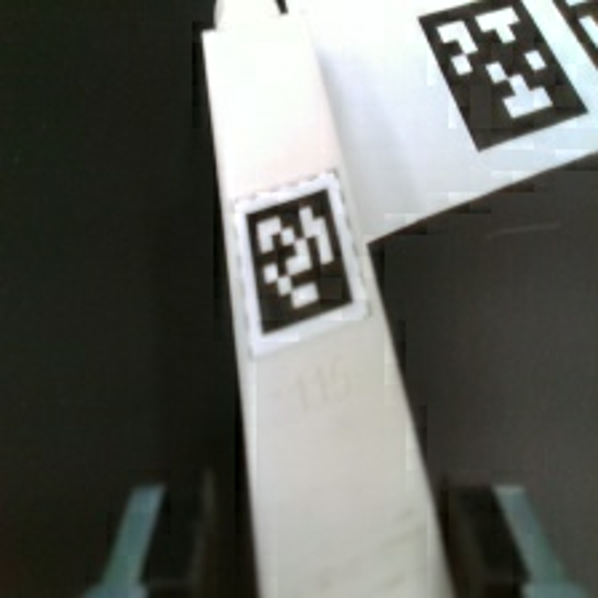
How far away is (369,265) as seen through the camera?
0.297 ft

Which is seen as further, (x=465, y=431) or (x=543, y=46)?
(x=543, y=46)

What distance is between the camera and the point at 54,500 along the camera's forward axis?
104mm

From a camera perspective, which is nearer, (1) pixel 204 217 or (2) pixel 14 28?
(1) pixel 204 217

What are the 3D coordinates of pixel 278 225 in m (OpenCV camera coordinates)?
(-0.005, -0.009, 0.094)

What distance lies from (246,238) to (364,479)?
0.128 ft

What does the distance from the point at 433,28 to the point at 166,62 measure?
10.7 centimetres

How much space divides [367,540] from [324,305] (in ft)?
0.091

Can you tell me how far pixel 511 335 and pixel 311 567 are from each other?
81 millimetres

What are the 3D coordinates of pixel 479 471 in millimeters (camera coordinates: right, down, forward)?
(44, 25, 107)

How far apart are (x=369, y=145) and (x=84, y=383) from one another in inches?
3.89

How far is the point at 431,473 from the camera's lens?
0.349ft

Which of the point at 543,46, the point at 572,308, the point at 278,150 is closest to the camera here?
the point at 278,150

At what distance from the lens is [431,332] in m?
0.121

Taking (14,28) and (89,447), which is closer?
(89,447)

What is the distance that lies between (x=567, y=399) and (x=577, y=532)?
0.070 ft

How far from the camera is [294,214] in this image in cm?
9.5

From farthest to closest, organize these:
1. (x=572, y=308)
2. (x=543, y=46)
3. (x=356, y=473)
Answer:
(x=543, y=46)
(x=572, y=308)
(x=356, y=473)

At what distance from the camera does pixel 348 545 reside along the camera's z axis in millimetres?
70

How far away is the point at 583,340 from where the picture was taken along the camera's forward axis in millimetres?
121

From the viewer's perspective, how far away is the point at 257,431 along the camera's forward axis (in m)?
0.076

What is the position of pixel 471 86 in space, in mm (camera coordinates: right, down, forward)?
(63, -44, 160)

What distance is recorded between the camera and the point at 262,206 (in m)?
0.096
